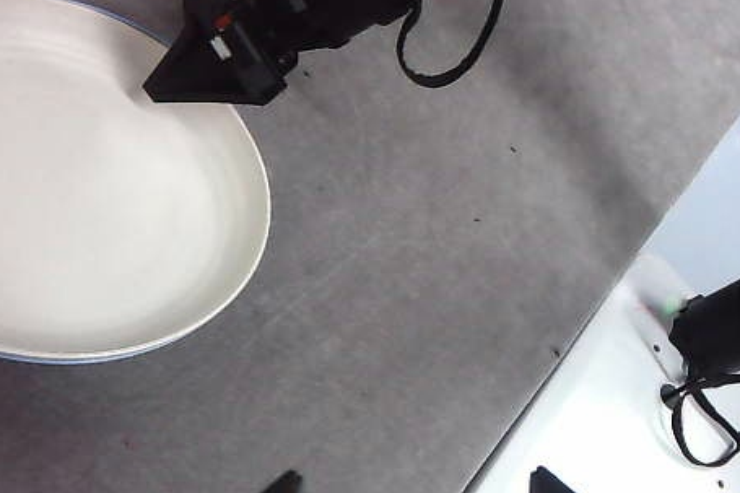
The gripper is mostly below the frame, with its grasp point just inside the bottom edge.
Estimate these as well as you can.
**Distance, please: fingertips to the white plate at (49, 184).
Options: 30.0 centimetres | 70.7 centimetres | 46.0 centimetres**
30.0 centimetres

